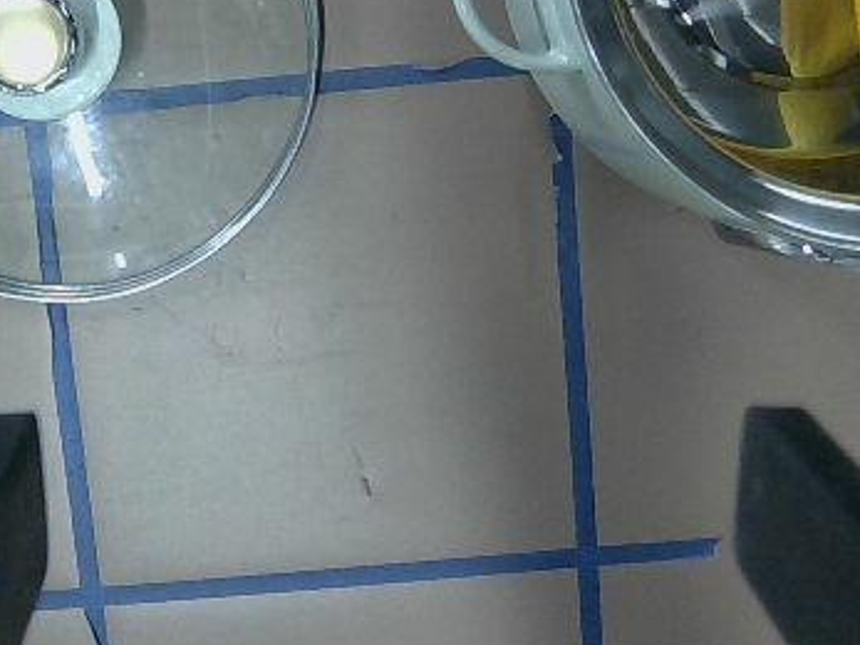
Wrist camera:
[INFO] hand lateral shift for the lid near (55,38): left: 11.7 cm
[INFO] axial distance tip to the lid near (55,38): 30.6 cm
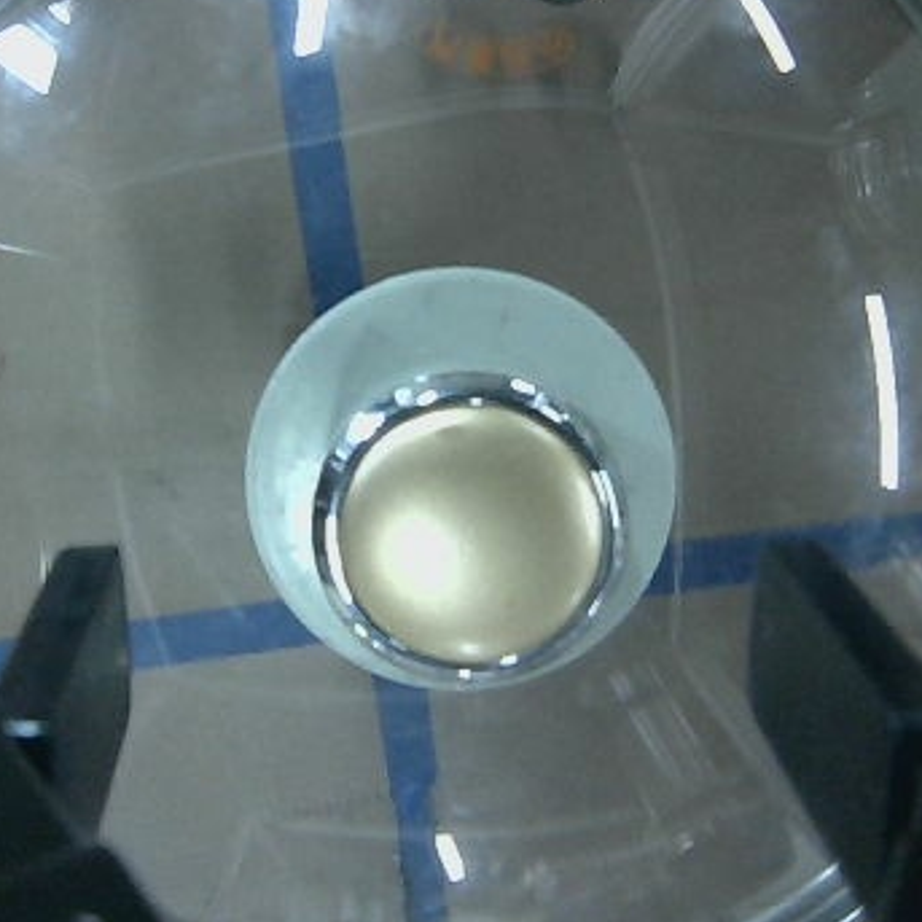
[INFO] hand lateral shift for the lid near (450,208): right: 0.5 cm
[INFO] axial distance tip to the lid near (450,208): 8.6 cm
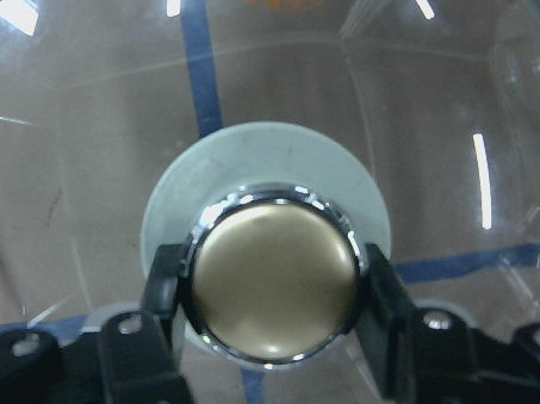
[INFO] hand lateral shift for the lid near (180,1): left: 3.2 cm
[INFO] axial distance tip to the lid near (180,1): 7.9 cm
